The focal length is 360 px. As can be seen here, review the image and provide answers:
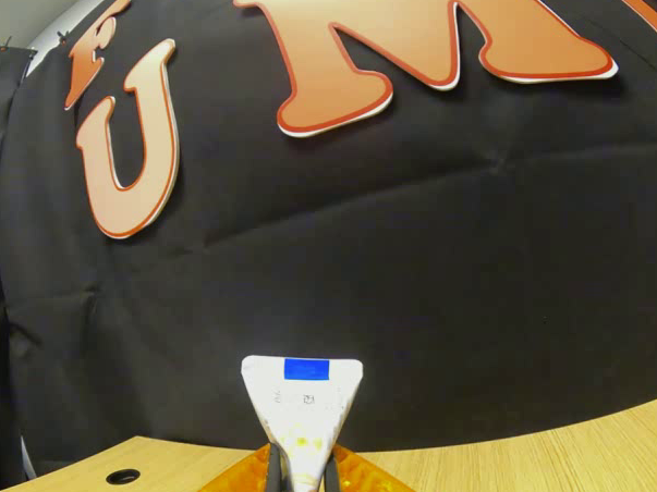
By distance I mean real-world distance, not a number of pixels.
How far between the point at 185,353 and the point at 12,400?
0.546 m

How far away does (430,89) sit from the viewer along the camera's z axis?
27.4 cm

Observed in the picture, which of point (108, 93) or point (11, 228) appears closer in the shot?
point (108, 93)

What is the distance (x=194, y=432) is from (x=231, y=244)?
0.331 meters

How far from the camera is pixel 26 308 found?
50.0 cm

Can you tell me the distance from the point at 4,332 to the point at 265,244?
25.91 inches

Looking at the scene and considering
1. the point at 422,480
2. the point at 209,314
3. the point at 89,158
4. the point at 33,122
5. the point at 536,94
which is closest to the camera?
the point at 536,94

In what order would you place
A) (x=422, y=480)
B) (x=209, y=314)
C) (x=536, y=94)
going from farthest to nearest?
1. (x=209, y=314)
2. (x=422, y=480)
3. (x=536, y=94)

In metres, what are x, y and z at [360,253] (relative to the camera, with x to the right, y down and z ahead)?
(0.028, 0.007, 0.310)

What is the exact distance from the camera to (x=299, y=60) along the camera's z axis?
316 millimetres

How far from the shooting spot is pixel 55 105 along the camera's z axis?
573mm

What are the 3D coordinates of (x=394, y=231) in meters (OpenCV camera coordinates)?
(0.057, -0.015, 0.298)

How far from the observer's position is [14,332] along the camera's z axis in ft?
1.599

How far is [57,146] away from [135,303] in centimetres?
47.7

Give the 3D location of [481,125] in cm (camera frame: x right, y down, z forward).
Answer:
(13.0, -12.0, 26.2)

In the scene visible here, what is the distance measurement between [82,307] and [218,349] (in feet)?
1.122

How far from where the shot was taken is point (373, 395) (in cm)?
31.5

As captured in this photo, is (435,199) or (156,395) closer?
(435,199)

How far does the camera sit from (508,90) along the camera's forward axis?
0.248 meters

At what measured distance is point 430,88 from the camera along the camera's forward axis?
10.78 inches

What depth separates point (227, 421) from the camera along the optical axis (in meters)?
0.386

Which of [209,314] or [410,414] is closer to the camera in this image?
[410,414]

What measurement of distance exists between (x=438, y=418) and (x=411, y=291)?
14.9cm
